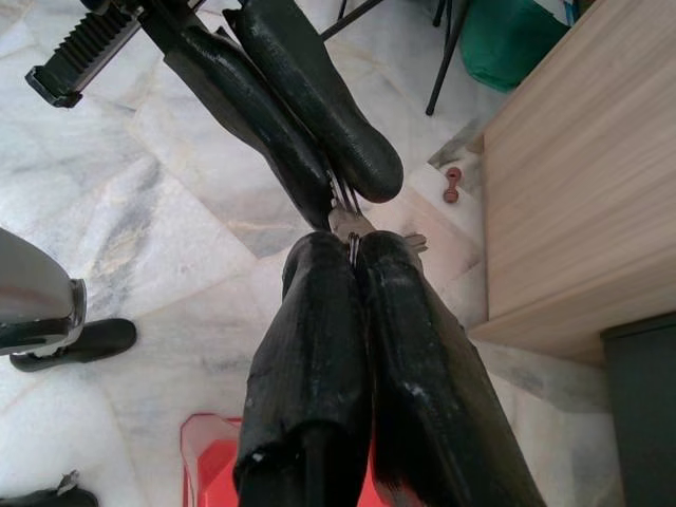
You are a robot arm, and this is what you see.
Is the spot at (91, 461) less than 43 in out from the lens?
Yes.
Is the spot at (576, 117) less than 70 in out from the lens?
Yes.
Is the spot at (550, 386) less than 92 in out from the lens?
Yes.
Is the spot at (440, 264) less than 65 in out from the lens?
Yes.
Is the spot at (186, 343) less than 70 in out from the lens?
Yes.
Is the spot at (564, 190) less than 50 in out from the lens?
Yes.
